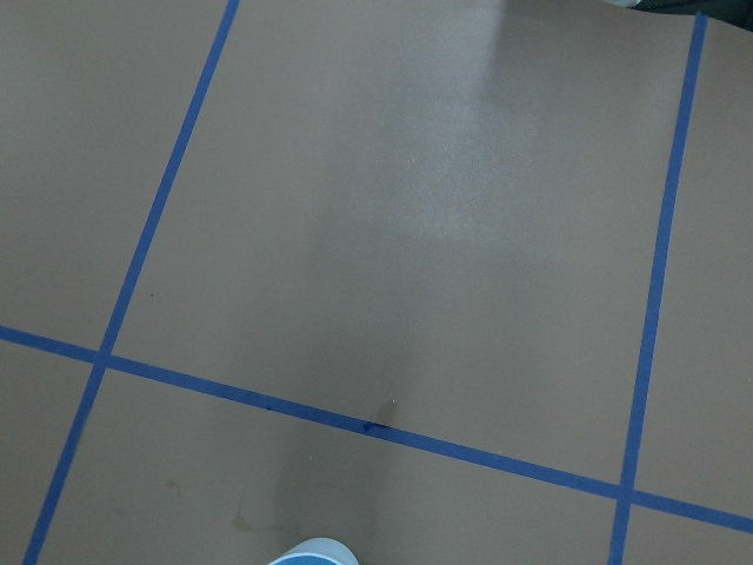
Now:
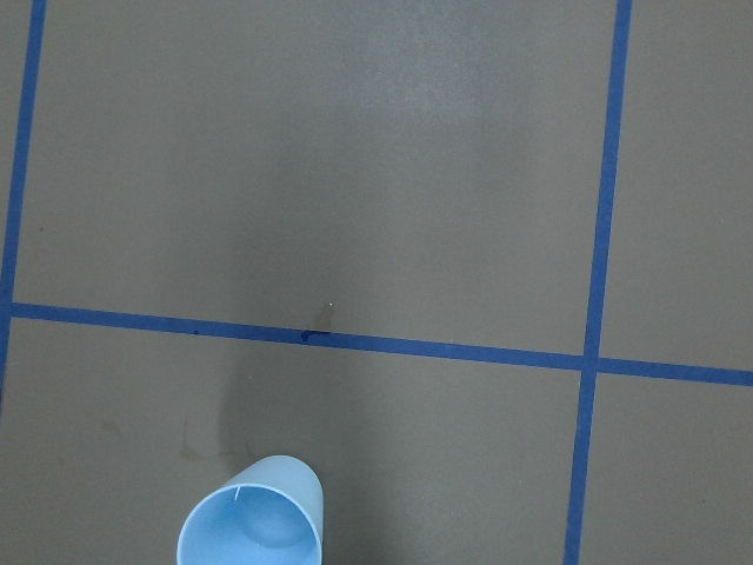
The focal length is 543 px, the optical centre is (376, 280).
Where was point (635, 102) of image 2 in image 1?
[678, 266]
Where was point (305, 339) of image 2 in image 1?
[366, 430]
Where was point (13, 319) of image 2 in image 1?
[107, 370]
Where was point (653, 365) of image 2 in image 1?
[684, 504]
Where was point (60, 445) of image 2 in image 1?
[122, 496]
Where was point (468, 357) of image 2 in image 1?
[514, 470]
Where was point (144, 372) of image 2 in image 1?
[214, 438]
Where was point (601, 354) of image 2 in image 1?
[637, 487]
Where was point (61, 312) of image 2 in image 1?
[152, 371]
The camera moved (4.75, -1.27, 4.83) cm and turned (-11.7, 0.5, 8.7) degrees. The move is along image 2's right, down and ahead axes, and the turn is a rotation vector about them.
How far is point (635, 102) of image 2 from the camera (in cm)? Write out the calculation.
In image 1: (678, 266)
Lens distortion: small
Without the rotation = (678, 266) rotated by (11.7, -0.5, -8.7) degrees = (668, 106)
Shift in x = 668 - 635 = 33 px
Pixels from centre = 668 - 376 = 292 px
Depth = (focal length · move right - pixels from centre · move ahead) / shift = (543 · 4.75 - 292 · 4.83) / 33 = (2579.25 - 1410.36) / 33 = 1168.89 / 33 = 35.4 cm
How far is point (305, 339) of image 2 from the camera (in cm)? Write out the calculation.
In image 1: (366, 430)
Lens distortion: small
Without the rotation = (366, 430) rotated by (11.7, -0.5, -8.7) degrees = (375, 316)
Shift in x = 375 - 305 = 70 px
Pixels from centre = 375 - 376 = -1 px
Depth = (focal length · move right - pixels from centre · move ahead) / shift = (543 · 4.75 - (-1) · 4.83) / 70 = (2579.25 - (-4.83)) / 70 = 2584.08 / 70 = 36.9 cm
